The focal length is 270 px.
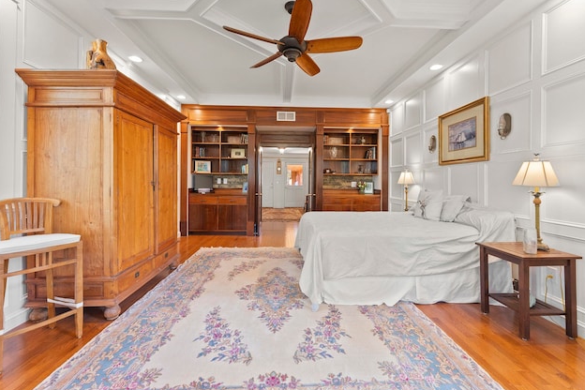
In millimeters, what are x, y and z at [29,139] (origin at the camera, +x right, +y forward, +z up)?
(-2045, 2059, 433)

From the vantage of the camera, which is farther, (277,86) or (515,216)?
(277,86)

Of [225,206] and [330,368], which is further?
[225,206]

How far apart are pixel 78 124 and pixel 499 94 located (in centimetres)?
397

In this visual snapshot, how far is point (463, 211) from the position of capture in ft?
9.78

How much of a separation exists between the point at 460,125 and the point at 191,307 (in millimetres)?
3713

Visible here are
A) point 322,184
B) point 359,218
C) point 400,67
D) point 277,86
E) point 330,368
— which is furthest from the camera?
point 322,184

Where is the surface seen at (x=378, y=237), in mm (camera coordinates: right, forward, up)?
(781, 2445, -390)

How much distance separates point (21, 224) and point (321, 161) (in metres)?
4.84

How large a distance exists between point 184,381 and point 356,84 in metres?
4.94

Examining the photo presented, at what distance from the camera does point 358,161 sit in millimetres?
6432

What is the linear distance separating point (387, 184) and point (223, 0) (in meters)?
4.56

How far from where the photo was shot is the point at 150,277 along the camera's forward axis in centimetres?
267

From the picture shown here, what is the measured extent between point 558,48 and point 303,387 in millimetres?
3183

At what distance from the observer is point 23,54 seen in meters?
2.13

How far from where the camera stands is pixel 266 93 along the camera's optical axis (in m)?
5.39

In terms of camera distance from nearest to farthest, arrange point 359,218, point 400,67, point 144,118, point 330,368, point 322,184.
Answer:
point 330,368 → point 144,118 → point 359,218 → point 400,67 → point 322,184

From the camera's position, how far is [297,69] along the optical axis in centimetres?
411

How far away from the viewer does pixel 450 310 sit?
2.37 metres

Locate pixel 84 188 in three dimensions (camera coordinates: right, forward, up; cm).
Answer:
(-166, 212, 5)

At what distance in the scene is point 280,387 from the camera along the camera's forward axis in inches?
56.0

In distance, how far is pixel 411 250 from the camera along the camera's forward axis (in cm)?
246

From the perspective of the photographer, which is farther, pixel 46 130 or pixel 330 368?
pixel 46 130
